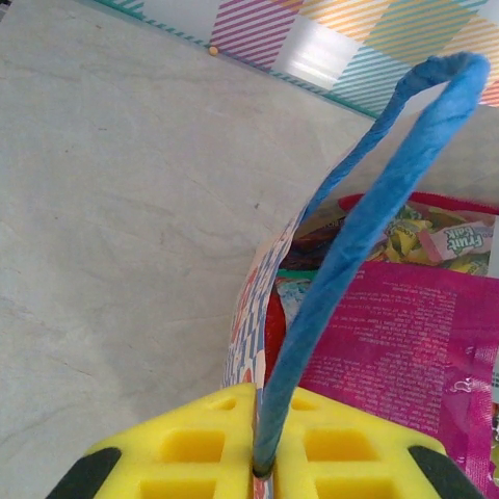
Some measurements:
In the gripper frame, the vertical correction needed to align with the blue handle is 0.070m up.
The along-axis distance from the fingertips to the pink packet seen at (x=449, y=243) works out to 0.153m.
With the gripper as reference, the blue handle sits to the right.
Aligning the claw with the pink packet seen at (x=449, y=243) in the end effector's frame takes 0.113m right and 0.031m down.
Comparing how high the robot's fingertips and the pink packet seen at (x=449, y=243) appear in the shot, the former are lower.
